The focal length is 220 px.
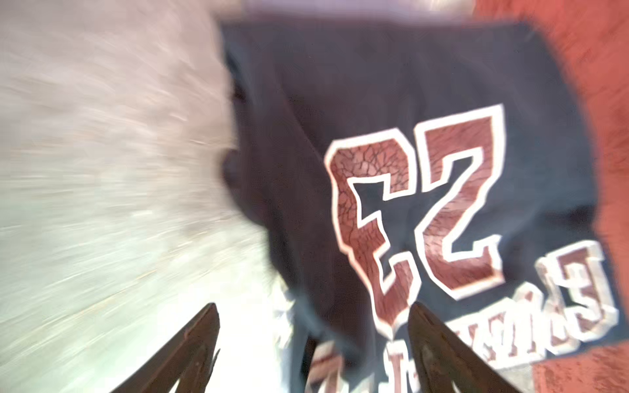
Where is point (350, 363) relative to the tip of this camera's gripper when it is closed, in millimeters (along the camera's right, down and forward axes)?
(20, 27, 12)

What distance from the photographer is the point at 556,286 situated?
16.3cm

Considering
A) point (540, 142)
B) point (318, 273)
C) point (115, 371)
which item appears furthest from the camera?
point (540, 142)

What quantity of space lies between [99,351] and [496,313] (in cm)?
25.4

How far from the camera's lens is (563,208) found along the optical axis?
0.550 ft

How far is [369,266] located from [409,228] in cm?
4.3

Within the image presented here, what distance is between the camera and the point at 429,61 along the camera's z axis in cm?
14.6

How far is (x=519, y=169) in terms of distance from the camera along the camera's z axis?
153 mm

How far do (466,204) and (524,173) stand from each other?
0.048 m

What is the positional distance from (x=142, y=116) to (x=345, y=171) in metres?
0.134

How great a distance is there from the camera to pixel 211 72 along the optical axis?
0.155 metres

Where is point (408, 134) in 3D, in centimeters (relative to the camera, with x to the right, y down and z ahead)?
(5.9, -3.2, 13.4)

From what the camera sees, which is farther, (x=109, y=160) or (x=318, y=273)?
(x=109, y=160)

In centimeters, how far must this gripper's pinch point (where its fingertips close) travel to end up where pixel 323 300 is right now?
1.7

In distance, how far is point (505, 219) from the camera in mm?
159

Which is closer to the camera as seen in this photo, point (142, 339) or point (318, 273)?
point (318, 273)

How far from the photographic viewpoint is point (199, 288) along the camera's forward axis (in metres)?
0.148

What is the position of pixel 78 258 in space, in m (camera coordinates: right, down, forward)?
(-0.137, 0.037, 0.130)

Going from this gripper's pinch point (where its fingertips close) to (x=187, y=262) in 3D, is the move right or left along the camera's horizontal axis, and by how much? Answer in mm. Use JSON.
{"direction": "left", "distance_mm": 81}

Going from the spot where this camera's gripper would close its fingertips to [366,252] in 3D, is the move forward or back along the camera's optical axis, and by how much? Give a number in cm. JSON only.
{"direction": "forward", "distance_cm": 3.8}

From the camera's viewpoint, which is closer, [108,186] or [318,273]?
[318,273]

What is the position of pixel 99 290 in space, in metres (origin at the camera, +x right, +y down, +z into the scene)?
(-0.127, 0.056, 0.132)

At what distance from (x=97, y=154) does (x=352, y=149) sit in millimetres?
154

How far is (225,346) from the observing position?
151mm

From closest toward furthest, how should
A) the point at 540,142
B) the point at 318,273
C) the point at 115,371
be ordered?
the point at 318,273 → the point at 115,371 → the point at 540,142

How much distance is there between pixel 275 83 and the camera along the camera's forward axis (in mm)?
115

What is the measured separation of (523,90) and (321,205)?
169 mm
